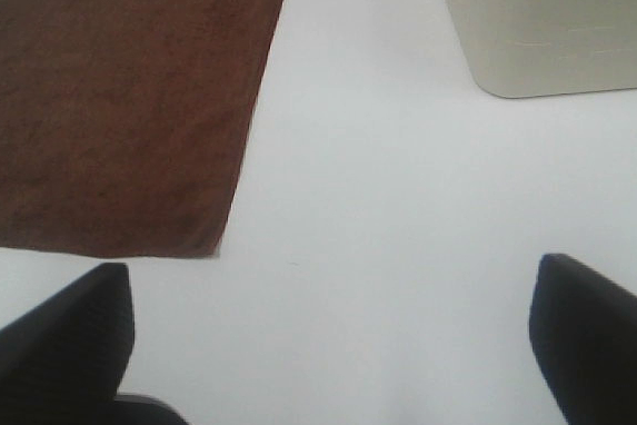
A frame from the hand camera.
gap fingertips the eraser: not in view
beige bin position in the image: (x=561, y=7)
